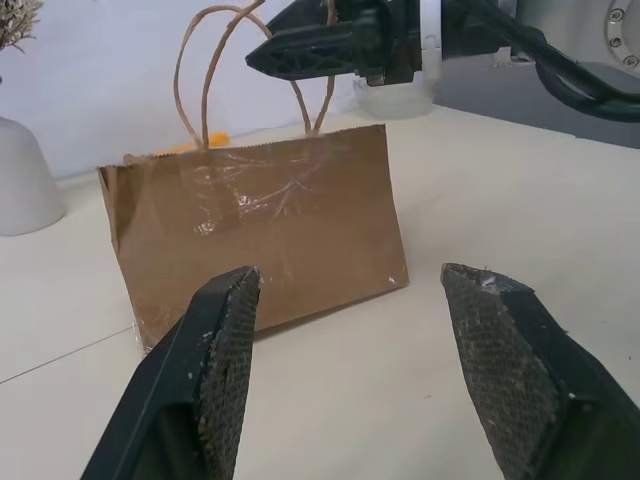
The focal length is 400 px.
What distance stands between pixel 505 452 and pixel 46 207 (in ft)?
1.76

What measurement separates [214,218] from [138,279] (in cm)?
6.2

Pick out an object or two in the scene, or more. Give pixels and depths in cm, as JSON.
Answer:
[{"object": "bag", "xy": [271, 229], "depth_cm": 27.0}]

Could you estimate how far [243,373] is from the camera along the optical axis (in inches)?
3.23

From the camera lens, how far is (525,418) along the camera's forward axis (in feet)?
0.21

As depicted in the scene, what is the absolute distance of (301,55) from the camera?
0.684ft

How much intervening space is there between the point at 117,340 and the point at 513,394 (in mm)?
298

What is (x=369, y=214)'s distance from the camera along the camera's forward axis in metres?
0.29

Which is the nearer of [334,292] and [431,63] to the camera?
[431,63]

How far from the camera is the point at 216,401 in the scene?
66 mm

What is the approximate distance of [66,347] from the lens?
0.29 meters

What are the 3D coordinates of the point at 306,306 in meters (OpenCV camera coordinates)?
(-0.012, 0.045, 0.283)

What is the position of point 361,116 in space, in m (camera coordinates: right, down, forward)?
(0.074, -0.244, 0.765)

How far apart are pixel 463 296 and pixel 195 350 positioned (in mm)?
58

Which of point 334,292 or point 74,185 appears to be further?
point 74,185

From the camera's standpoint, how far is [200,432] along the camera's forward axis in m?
0.06

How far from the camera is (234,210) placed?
0.26 meters

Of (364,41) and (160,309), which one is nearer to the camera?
(364,41)
